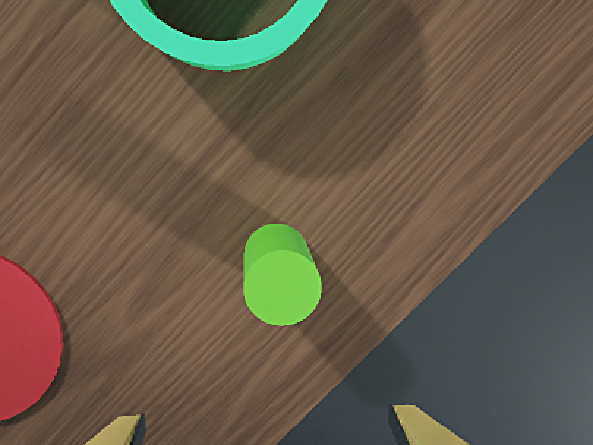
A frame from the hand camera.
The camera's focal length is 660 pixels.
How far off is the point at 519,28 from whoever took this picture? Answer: 0.311 m
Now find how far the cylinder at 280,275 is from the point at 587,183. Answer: 0.167 m
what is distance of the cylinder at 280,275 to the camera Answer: 0.264 m
